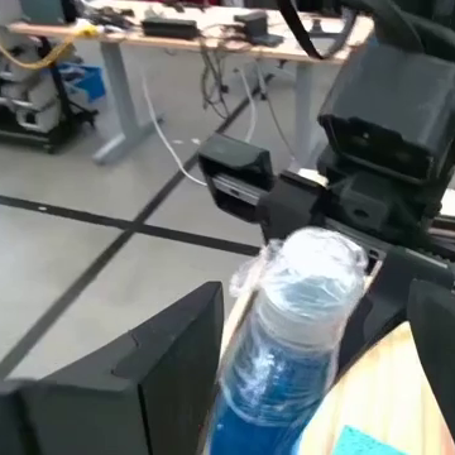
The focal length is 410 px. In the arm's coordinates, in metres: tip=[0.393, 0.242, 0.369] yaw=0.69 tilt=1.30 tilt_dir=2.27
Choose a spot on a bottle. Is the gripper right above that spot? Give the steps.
Bottle: at (277, 374)
Where the gripper would land: (319, 402)
Error right in the image ≈ -0.014 m
Error up in the image ≈ 0.004 m
Image right, in the arm's axes = (cos(yaw), sin(yaw)) = (cos(0.69), sin(0.69)) = (0.771, 0.637)
Image up, in the arm's axes = (-sin(yaw), cos(yaw)) = (-0.637, 0.771)
Move = error right * image right + error up * image up = -0.014 * (0.771, 0.637) + 0.004 * (-0.637, 0.771) = (-0.013, -0.006) m
New position = tip + move = (0.393, 0.242) + (-0.013, -0.006) = (0.380, 0.236) m
Length of the move = sqrt((-0.013)^2 + (-0.006)^2) = 0.014 m
Lined up (within 0.02 m)? 0.014 < 0.02, so yes
